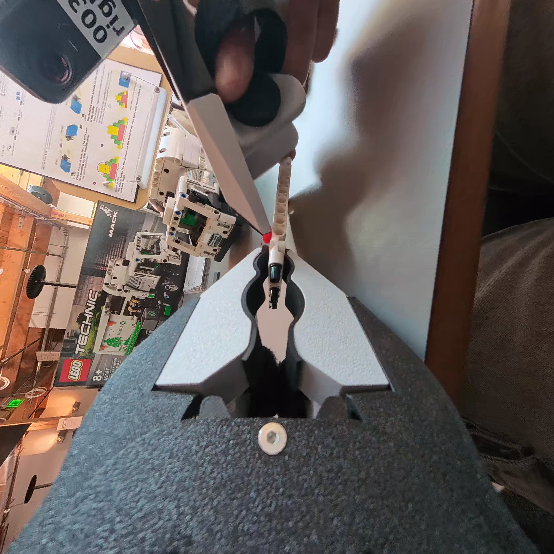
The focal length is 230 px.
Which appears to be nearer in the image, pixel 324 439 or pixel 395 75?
pixel 324 439

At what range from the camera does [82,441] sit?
5.2cm

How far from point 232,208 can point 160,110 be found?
0.555 metres

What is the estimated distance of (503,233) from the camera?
24.2 centimetres

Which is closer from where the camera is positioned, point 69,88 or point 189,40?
point 189,40

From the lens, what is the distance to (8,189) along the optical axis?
11.900 feet

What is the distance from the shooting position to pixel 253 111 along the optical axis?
0.112 m

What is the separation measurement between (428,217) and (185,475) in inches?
4.19

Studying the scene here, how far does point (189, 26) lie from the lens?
9.6 cm

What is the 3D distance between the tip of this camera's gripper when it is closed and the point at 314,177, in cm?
6.1

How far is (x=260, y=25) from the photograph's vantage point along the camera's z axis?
108 millimetres

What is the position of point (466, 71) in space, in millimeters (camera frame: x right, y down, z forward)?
(71, -77, 87)

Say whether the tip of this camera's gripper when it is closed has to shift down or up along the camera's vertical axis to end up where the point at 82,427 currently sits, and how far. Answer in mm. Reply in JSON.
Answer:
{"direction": "down", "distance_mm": 50}

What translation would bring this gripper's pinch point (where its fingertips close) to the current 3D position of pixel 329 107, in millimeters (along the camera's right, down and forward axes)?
(36, -102, 7)

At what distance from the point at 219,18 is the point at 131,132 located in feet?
1.857

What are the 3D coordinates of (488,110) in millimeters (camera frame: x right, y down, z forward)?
(83, -65, 91)

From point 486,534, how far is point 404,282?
0.227 feet

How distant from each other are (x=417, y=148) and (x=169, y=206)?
0.212m

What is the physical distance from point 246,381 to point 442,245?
8.2 cm

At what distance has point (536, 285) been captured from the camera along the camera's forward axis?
17.2 centimetres

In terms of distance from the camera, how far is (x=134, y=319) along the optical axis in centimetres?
47.7

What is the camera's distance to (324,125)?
16.1cm

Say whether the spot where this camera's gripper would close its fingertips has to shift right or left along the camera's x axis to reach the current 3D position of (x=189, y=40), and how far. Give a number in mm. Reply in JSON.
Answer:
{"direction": "left", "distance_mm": 36}

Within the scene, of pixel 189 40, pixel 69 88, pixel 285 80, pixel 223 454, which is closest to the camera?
pixel 223 454

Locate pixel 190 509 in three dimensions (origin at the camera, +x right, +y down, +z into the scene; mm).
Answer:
(-15, 40, 41)

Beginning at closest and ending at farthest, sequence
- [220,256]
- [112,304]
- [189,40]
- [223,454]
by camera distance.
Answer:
[223,454] < [189,40] < [220,256] < [112,304]

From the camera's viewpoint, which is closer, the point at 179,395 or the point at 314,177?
the point at 179,395
